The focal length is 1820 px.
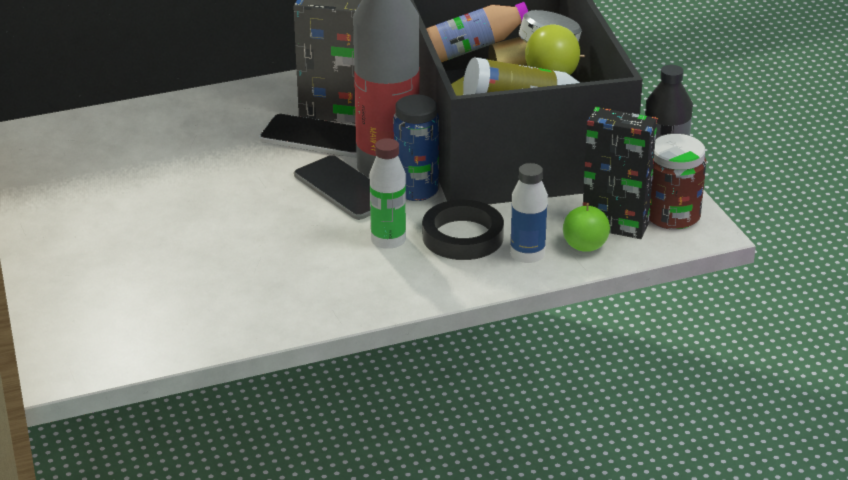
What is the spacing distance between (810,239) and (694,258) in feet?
4.37

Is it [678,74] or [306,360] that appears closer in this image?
[306,360]

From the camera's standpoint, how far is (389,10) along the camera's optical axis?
2381mm

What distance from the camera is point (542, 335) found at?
3365 mm

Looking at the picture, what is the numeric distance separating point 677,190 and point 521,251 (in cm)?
22.2

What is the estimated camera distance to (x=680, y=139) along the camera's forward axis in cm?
239.7

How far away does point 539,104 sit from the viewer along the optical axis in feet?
7.86

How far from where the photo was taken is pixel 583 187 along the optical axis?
2.48 metres

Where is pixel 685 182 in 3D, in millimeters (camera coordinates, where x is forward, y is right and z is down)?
(2368, 341, -75)

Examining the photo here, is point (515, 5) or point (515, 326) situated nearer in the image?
point (515, 5)

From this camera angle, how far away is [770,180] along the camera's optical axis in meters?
3.81

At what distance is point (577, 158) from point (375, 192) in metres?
0.30

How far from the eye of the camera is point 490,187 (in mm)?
2452

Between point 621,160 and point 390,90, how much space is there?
1.077 feet

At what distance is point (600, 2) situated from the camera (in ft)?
14.71

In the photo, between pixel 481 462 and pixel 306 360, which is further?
pixel 481 462

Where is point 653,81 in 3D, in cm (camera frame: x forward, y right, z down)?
(415.5, 52.5, -36.3)

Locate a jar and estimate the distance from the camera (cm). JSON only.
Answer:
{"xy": [677, 181], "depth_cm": 236.7}
